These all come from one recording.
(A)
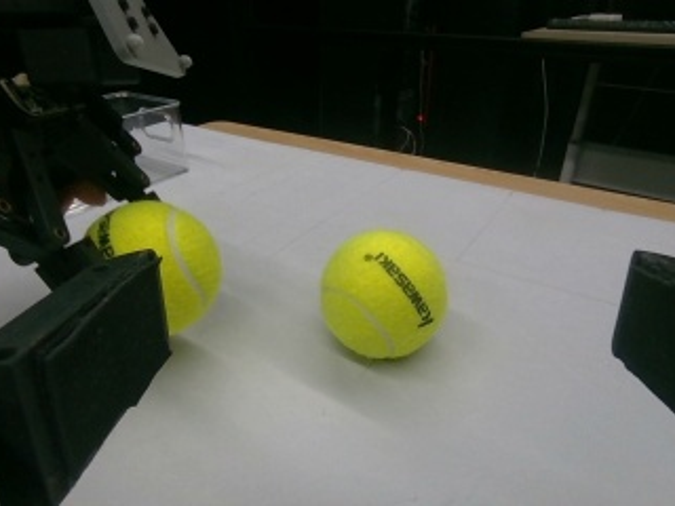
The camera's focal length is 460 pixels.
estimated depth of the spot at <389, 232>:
9.0 inches
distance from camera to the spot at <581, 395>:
8.6 inches
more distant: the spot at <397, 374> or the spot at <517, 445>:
the spot at <397, 374>
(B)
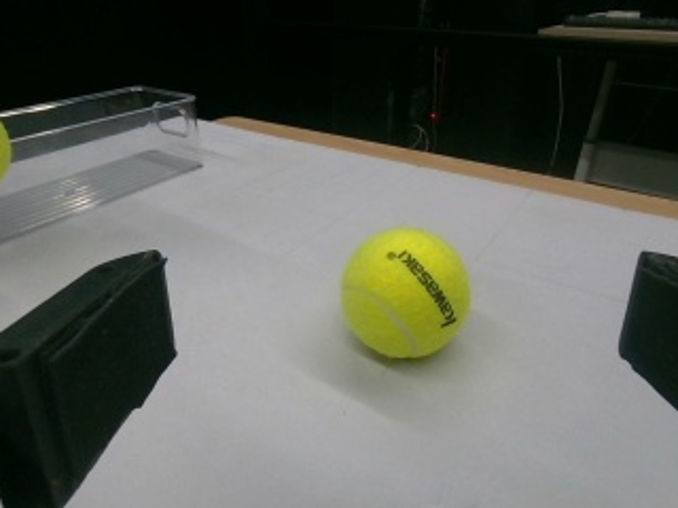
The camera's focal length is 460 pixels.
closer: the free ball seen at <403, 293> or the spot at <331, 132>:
the free ball seen at <403, 293>
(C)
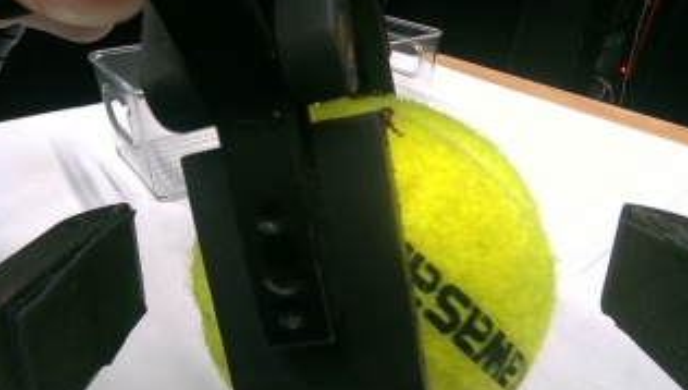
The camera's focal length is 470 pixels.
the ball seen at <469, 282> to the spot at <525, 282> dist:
0.3 inches
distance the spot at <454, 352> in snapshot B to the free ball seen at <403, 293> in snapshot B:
2.4 inches
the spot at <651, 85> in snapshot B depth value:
52.1 inches
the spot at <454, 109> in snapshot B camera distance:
70.1 inches
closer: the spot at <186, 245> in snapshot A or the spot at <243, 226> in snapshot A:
the spot at <186, 245> in snapshot A
